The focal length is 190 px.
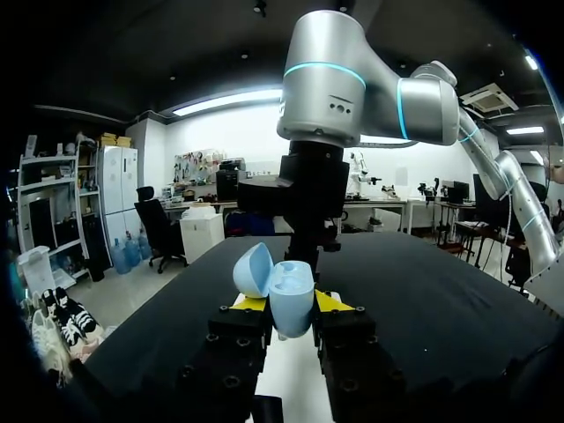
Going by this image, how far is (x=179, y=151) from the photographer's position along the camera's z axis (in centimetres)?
298.1

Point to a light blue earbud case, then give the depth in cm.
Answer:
[291,292], 9.3 cm

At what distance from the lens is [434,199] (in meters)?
2.384

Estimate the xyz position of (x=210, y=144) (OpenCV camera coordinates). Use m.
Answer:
(-1.555, -1.430, 2.955)

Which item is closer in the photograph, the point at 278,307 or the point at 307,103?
the point at 278,307

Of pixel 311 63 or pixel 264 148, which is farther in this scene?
pixel 264 148

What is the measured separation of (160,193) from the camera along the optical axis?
2981mm

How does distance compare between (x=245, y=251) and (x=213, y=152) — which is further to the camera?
(x=213, y=152)

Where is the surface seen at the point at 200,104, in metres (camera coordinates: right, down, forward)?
(-1.573, -1.959, 2.353)

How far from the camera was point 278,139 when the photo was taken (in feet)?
9.601

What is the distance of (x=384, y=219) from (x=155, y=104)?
481.8 cm

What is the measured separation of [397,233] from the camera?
61.4 centimetres

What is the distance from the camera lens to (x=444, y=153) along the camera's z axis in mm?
2713

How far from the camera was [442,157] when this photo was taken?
272.6cm

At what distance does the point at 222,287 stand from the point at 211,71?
11.389 ft

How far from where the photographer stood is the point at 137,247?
2016 mm

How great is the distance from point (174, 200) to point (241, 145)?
1519 mm

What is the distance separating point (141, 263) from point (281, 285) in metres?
3.127
